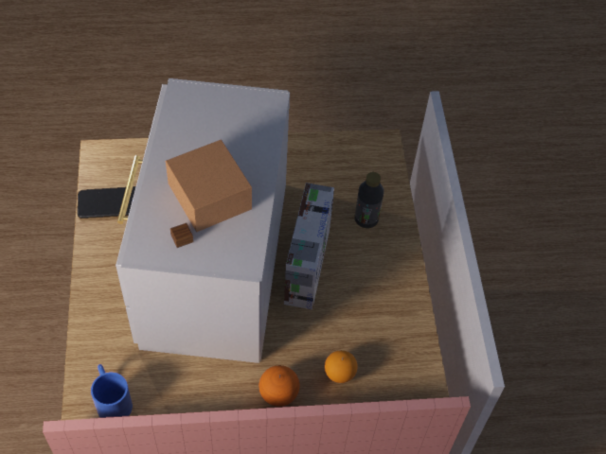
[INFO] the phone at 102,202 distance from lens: 2.03 metres.
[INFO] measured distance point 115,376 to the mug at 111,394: 0.07 metres.
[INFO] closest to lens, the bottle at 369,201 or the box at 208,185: The box.
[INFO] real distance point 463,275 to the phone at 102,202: 0.79 metres.
